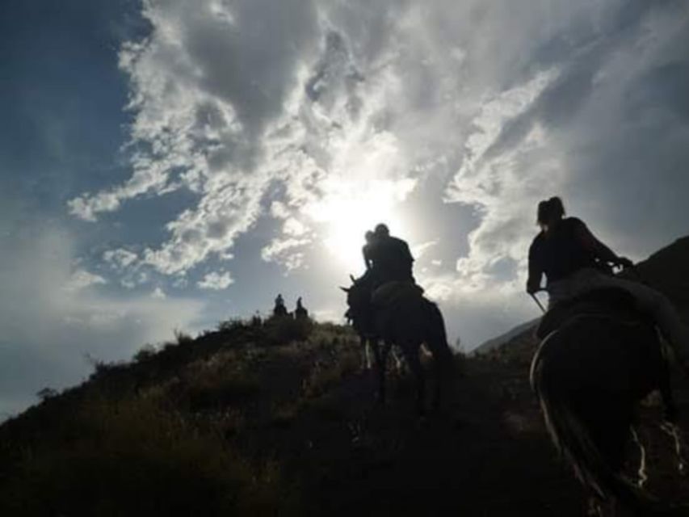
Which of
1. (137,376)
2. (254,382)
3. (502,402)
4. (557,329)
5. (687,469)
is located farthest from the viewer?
(137,376)

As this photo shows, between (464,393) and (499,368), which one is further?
(499,368)

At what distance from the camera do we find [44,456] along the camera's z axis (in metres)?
6.99

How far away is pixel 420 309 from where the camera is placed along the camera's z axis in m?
11.1

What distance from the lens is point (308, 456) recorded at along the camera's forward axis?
9.17 m

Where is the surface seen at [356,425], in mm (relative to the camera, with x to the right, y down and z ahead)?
(185, 2539, 10742)

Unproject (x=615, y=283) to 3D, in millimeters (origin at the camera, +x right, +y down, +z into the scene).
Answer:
(2436, 222, 6354)

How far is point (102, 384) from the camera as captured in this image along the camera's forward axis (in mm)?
20926

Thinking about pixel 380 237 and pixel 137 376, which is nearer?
pixel 380 237

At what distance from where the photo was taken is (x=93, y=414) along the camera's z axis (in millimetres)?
8611

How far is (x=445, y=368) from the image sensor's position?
12155 millimetres

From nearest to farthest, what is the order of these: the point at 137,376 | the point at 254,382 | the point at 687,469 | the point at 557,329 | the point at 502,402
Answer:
the point at 557,329
the point at 687,469
the point at 502,402
the point at 254,382
the point at 137,376

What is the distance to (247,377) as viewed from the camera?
49.5ft

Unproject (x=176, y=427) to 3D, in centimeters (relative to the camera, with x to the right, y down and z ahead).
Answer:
(-179, 180, 751)

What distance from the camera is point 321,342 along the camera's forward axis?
20.7 m

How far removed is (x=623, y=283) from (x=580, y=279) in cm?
39

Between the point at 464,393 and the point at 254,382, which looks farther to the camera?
the point at 254,382

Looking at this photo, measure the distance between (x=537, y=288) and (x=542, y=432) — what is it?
2833 millimetres

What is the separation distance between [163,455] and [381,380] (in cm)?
601

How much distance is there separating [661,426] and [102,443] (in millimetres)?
6835

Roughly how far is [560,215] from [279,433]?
18.9 feet

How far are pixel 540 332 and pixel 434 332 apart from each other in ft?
15.3

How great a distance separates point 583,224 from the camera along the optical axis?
22.3 ft
